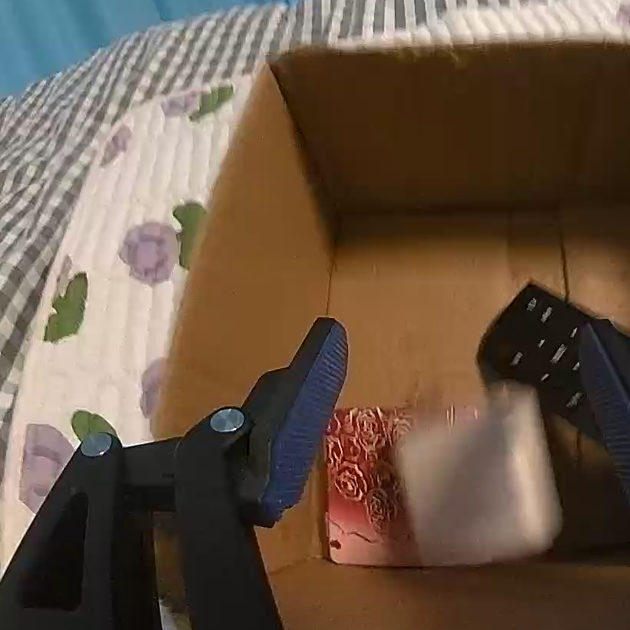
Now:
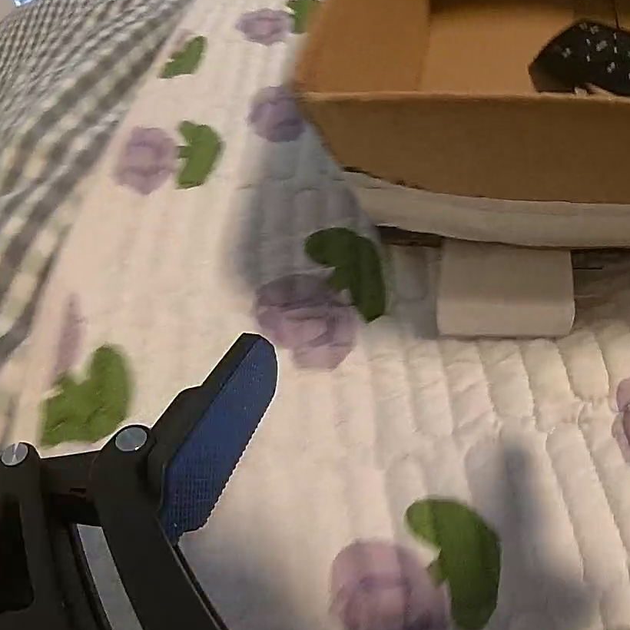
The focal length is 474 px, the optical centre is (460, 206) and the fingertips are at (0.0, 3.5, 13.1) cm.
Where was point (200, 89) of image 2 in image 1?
[87, 359]
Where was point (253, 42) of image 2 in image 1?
[139, 282]
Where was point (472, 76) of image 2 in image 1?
[384, 362]
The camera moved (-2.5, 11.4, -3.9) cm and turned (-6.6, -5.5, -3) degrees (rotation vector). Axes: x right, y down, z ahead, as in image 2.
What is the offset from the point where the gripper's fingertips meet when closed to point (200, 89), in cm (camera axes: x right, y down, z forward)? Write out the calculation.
In image 1: (87, 359)
Lens distortion: too large to triangulate
Estimated depth: about 23.8 cm
Right of the camera: about -15.0 cm
Down from the camera: about -6.8 cm
Offset = (right, down, depth) - fingertips = (-15.0, -6.8, 23.8) - (0.0, 3.5, 13.1) = (-15.0, -10.3, 10.7) cm
Between the fingers? no
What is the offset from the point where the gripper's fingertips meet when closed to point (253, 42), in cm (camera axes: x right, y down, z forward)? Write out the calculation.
In image 1: (139, 282)
Lens distortion: too large to triangulate
Estimated depth: about 27.7 cm
Right of the camera: about -13.6 cm
Down from the camera: about -10.8 cm
Offset = (right, down, depth) - fingertips = (-13.6, -10.8, 27.7) - (0.0, 3.5, 13.1) = (-13.6, -14.3, 14.6) cm
Between the fingers? no
